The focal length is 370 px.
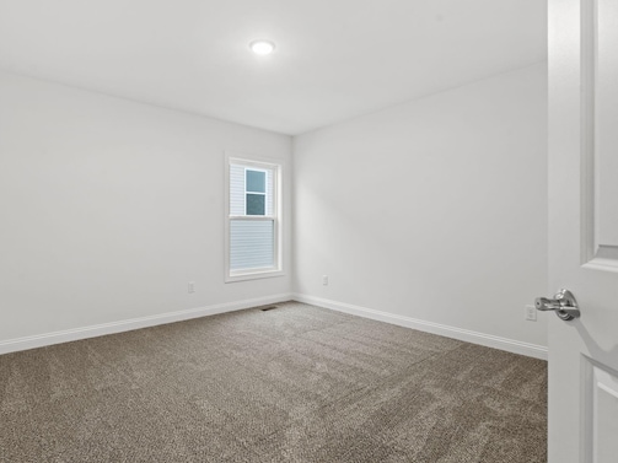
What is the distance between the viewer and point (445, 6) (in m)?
2.34

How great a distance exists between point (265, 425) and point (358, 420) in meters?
0.52

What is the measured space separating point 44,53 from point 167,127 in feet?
4.70

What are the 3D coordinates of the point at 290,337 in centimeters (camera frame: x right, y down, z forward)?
(-20, 105, 364)

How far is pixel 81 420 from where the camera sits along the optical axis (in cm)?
199

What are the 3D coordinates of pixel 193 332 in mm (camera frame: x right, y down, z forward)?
(-1207, 1044, 3723)

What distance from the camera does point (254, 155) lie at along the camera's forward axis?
493 cm

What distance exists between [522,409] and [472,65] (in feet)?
8.56

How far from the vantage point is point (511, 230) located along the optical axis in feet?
11.0

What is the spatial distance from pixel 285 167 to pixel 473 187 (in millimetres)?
2629

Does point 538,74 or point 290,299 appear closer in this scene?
point 538,74

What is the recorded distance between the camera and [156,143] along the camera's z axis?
3981mm

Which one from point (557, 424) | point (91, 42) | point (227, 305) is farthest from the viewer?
point (227, 305)

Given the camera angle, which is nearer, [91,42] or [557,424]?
[557,424]

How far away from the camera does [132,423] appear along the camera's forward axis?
1990mm

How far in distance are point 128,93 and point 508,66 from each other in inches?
139

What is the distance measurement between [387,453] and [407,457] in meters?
0.09

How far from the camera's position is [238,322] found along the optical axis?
412cm

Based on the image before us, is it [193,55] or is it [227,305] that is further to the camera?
[227,305]

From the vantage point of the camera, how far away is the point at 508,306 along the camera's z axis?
11.0 ft

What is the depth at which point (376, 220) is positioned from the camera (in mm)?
4360

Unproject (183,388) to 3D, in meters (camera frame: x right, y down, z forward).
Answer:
(-0.86, 1.07, 2.44)

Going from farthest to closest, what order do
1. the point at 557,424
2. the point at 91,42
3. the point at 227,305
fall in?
1. the point at 227,305
2. the point at 91,42
3. the point at 557,424
